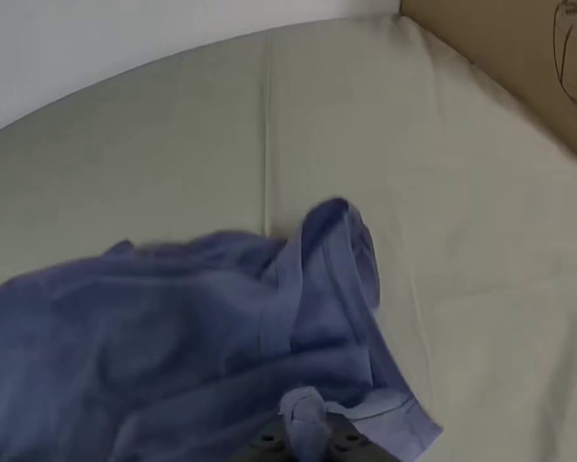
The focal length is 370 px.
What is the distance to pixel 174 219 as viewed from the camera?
31.3 cm

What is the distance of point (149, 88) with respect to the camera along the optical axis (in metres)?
0.501

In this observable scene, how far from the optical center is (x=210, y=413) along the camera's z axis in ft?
0.608

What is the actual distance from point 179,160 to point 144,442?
272 mm

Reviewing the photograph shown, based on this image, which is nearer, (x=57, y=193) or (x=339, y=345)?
(x=339, y=345)

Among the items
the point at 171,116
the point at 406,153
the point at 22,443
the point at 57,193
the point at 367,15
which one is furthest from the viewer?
the point at 367,15

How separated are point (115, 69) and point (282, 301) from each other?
59.7 centimetres

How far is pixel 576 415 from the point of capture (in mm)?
164

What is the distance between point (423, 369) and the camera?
205 millimetres

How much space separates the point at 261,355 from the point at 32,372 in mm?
181

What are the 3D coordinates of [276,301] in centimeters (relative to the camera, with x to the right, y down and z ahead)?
(-0.7, 4.1, 21.2)

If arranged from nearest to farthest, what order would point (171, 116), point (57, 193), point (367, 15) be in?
point (57, 193), point (171, 116), point (367, 15)

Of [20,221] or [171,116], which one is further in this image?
[171,116]

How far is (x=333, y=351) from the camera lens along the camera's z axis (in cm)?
19.1

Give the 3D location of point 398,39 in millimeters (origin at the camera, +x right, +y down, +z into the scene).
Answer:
(171, -313, 525)

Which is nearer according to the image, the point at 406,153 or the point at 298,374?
the point at 298,374

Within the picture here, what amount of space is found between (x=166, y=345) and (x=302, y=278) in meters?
0.098

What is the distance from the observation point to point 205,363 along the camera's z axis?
0.682 feet

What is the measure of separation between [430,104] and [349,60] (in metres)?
0.151

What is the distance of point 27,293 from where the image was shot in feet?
0.829

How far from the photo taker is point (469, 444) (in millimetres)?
170

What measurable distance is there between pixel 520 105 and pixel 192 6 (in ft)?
1.756

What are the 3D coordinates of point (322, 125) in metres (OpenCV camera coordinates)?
(0.034, -0.112, 0.377)
